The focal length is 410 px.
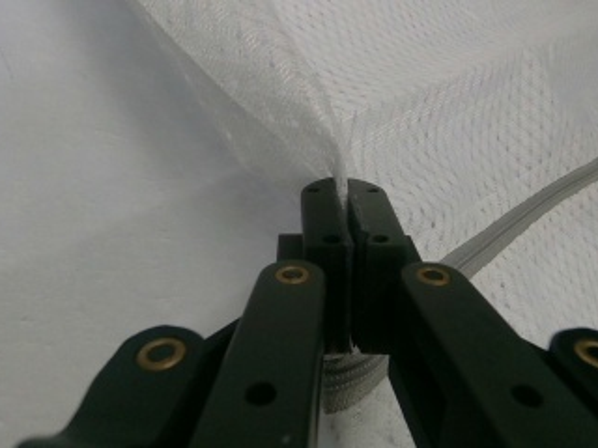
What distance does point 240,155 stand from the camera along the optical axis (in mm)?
135

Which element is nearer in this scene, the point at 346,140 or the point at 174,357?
the point at 174,357

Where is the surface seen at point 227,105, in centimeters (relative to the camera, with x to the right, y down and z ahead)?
(-2.4, -3.9, 13.5)

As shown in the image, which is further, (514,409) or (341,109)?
(341,109)

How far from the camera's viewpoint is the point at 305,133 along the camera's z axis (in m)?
0.129

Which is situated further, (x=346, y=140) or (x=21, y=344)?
(x=346, y=140)

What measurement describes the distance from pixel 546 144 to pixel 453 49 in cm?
7.1

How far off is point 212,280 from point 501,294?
0.118m

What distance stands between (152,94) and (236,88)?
0.030 metres

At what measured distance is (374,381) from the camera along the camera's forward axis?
114 mm

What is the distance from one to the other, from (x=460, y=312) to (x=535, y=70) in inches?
8.86

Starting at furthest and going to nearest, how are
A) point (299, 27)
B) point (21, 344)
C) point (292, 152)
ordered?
1. point (299, 27)
2. point (292, 152)
3. point (21, 344)

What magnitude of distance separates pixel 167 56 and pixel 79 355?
9.9 cm

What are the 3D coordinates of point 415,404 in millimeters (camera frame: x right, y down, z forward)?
(21, 33, 74)

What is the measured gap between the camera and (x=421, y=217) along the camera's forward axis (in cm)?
16.0

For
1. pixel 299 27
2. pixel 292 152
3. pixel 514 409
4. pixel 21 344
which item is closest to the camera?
pixel 514 409

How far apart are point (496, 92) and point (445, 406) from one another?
0.195 m

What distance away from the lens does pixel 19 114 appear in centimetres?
12.0

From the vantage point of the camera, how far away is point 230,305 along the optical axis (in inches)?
4.84

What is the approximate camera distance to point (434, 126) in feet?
0.600

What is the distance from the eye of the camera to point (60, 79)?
12.8cm

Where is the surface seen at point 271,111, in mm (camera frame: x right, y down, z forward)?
(-9, -37, 131)

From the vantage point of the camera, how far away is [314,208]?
9.8 cm
